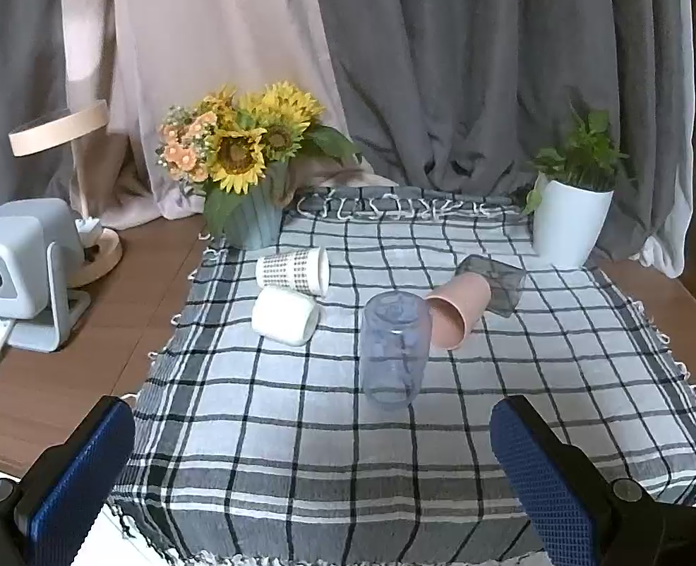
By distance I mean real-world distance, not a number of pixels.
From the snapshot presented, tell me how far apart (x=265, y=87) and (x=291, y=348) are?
0.468 metres

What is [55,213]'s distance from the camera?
18.95 inches

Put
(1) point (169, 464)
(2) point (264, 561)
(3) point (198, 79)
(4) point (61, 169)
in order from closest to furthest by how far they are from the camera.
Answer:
(1) point (169, 464)
(2) point (264, 561)
(3) point (198, 79)
(4) point (61, 169)

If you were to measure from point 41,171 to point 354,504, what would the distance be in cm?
92.7

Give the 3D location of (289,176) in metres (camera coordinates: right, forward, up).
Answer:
(-0.095, 0.694, 0.176)

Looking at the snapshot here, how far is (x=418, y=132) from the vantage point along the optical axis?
0.751 metres

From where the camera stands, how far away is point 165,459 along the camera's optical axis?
1.260 ft

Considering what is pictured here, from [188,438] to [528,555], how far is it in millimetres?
418

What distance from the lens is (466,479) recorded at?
1.238 feet

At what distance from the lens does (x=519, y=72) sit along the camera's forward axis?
28.13 inches

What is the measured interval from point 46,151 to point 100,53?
282mm

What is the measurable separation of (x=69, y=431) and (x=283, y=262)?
359mm

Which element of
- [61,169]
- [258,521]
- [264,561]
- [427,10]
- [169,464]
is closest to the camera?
[258,521]

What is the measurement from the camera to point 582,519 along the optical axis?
0.065m

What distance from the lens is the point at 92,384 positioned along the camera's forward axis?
465mm

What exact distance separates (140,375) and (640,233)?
33.72 inches

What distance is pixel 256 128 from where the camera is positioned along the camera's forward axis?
0.563 meters

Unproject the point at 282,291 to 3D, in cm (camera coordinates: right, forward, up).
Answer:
(-8.0, 52.0, -1.0)

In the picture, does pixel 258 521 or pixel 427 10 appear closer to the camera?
pixel 258 521

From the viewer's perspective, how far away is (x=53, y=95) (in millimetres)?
680

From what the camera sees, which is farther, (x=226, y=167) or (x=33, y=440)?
(x=226, y=167)

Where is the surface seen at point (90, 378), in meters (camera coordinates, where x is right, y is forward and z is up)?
(-0.323, 0.471, -0.124)
